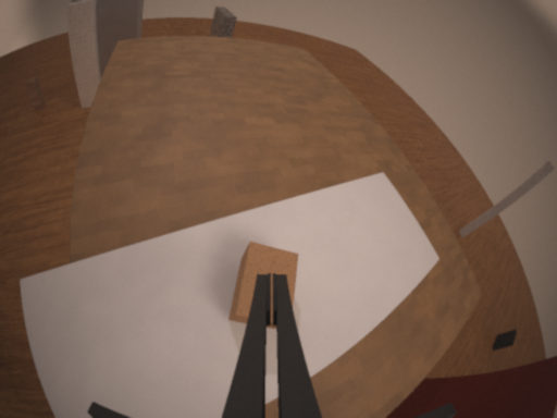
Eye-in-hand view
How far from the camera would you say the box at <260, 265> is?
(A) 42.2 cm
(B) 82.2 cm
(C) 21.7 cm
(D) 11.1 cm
C
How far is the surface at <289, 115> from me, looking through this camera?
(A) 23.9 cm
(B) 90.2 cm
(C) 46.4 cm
C
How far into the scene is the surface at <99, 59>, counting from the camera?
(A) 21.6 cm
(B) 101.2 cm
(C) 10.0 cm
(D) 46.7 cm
B
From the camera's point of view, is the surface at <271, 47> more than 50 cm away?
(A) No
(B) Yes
B
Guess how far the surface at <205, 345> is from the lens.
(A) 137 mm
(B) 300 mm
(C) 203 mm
C
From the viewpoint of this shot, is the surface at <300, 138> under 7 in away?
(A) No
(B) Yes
A
